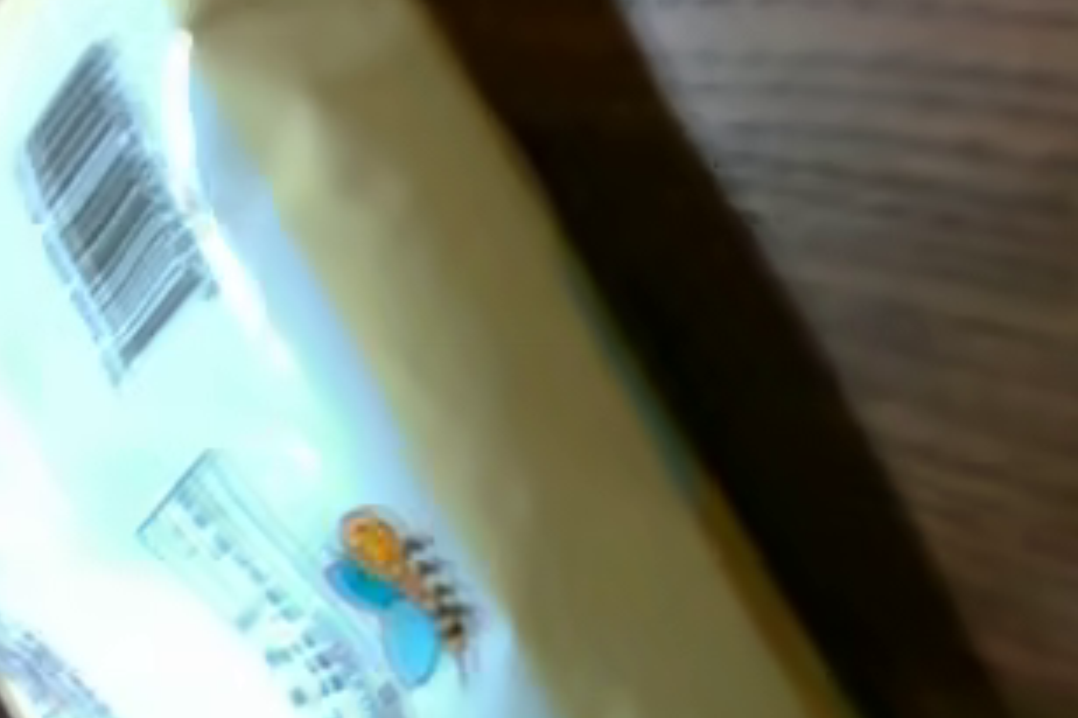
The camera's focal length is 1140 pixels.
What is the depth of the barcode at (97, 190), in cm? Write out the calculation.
Physical size ≈ 2.4 cm
Opposite edges: (56, 91), (156, 329)
Size in the image = √((156 − 56)² + (329 − 91)²) = 258 px
Distance from the camera = focal length × physical size ÷ size in the image = 1140 × 2.4 ÷ 258 = 10.6 cm
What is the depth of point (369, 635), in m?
0.095
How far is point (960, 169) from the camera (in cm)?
9.1
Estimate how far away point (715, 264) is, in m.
0.105
